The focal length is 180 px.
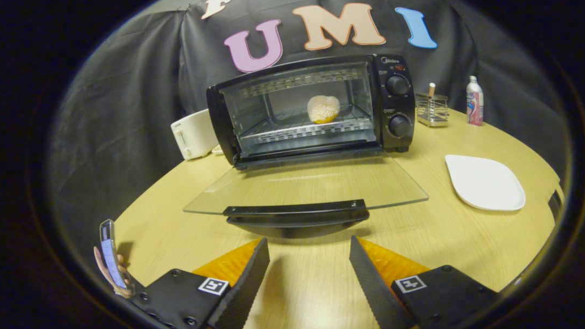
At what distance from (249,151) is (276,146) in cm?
5.4

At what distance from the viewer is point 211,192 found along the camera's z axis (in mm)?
309

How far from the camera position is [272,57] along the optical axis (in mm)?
638

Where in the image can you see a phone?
(109,252)

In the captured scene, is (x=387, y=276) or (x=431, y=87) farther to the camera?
(x=431, y=87)

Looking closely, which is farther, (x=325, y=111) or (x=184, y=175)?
(x=184, y=175)

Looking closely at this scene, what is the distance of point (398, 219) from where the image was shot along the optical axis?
6.45 inches

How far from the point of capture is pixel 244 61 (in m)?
0.672

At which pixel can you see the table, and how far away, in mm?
[309, 295], 112 mm

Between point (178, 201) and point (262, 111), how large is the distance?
1.046ft

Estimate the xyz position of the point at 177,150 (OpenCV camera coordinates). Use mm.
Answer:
(-644, -95, 836)

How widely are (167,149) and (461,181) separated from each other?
1.120 meters

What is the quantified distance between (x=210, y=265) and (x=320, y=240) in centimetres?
11.8

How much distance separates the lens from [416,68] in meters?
0.509

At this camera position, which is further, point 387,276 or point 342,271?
point 342,271

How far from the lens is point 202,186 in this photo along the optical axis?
0.350 metres

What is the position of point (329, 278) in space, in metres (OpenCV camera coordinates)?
(0.030, 0.117, 0.125)

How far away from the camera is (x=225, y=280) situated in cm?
7.6

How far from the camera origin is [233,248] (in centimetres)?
18.6
